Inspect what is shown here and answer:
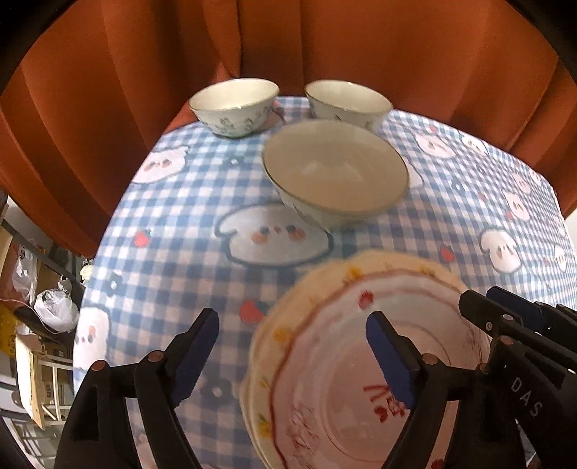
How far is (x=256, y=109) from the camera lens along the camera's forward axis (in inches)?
9.15

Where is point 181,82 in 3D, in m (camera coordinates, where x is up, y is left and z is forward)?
(0.362, 0.233, 0.327)

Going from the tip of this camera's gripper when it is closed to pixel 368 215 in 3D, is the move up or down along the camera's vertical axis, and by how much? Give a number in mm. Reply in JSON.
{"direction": "up", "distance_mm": 60}

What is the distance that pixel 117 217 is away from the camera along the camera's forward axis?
22.9 centimetres

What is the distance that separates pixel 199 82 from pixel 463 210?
0.55 metres

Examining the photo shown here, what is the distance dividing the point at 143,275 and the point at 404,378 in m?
0.24

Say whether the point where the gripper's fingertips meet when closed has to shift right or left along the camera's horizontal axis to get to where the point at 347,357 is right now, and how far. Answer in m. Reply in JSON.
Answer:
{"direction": "right", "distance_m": 0.040}

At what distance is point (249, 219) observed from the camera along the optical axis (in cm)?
22.7

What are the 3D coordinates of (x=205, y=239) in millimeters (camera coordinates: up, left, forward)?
(13, 88, 215)

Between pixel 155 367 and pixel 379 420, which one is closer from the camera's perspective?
pixel 155 367

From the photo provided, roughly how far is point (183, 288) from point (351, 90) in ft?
1.20

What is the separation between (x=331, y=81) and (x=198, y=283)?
1.129 ft

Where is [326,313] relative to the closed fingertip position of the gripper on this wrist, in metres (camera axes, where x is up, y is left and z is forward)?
(-0.005, -0.023, 0.010)

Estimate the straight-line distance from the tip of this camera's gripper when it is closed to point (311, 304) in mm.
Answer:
20

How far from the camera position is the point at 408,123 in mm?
352

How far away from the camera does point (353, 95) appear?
0.28 m

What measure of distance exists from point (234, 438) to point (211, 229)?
0.20 m

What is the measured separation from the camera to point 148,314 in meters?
0.18

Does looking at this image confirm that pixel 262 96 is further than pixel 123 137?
No

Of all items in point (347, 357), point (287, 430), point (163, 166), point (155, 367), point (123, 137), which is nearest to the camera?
point (155, 367)

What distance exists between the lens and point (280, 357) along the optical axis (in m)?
0.13

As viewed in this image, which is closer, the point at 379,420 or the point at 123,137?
the point at 379,420

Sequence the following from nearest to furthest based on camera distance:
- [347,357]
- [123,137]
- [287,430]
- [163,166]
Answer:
1. [287,430]
2. [347,357]
3. [163,166]
4. [123,137]

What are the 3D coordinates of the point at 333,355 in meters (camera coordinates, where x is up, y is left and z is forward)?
(-0.070, -0.029, 0.139)

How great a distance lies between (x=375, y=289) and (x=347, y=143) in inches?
5.90

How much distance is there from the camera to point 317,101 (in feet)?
0.75

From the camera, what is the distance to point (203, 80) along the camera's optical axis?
340 mm
